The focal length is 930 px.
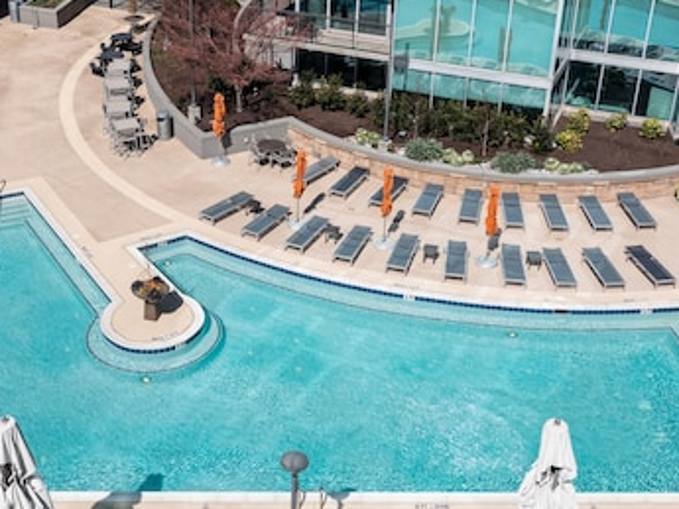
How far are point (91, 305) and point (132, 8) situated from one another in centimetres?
2509

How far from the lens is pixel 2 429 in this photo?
14.0m

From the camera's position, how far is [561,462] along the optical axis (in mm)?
14576

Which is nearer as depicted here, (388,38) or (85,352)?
(85,352)

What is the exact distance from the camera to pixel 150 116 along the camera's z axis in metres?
35.3

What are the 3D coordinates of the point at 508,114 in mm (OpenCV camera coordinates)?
(5767, -4812, 32293)

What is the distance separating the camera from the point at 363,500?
19349mm

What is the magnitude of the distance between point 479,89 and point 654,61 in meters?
6.06

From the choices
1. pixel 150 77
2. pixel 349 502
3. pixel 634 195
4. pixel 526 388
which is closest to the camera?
pixel 349 502

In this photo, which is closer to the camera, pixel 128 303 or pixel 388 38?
pixel 128 303

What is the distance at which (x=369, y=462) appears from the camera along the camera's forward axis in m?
20.9

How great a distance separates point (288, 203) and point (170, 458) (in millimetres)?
11424

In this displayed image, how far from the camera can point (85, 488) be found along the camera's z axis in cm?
1970

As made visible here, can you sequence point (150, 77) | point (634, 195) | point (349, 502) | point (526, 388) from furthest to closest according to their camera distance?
point (150, 77), point (634, 195), point (526, 388), point (349, 502)

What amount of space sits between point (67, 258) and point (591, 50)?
19617 millimetres

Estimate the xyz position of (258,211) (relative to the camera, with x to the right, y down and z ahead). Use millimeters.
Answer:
(-2576, -1380, 29309)

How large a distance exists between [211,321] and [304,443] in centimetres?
505

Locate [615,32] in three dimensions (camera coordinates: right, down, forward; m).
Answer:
(9.61, -7.82, 33.21)

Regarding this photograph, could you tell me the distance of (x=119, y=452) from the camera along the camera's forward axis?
67.6 feet

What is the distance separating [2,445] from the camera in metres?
14.0

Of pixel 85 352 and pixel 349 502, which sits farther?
pixel 85 352

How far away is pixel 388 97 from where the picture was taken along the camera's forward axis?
3183 centimetres

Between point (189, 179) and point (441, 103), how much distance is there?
9.46m
